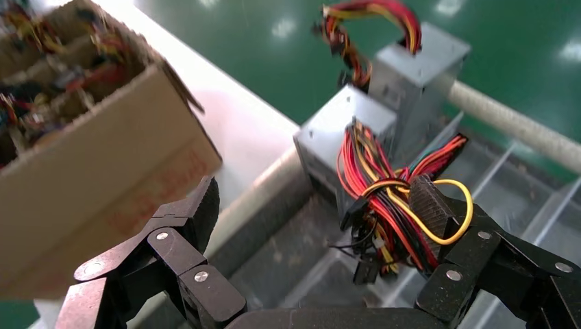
The image puts the point at column 77, row 108 at a depth of 419 millimeters.
The image puts the point at column 155, row 97 at a depth of 412 millimeters.
The image puts the point at column 57, row 279 at a depth of 458 millimeters.
The image puts the point at column 238, row 178 at a depth of 617 millimeters.
The image puts the point at column 40, row 257 at a depth of 415 millimeters.
The image puts the point at column 21, row 62 at a depth of 466 millimeters.
